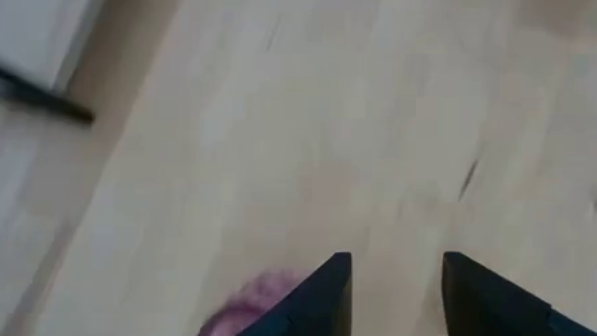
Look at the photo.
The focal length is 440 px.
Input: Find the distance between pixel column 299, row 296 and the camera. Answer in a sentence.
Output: The z-distance from the camera to pixel column 299, row 296 is 78 mm.
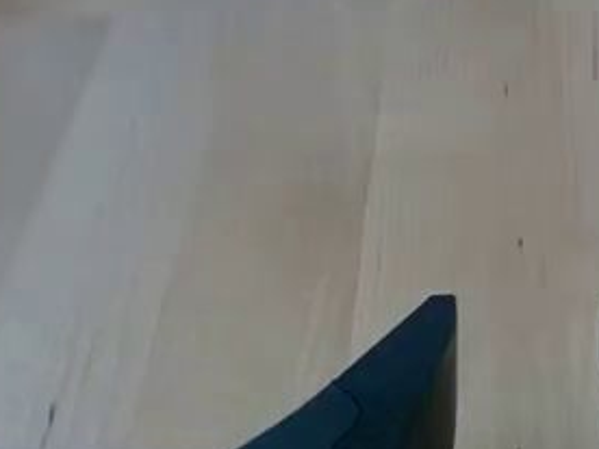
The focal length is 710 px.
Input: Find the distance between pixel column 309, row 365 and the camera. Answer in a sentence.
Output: The z-distance from the camera to pixel column 309, row 365 is 156 mm.
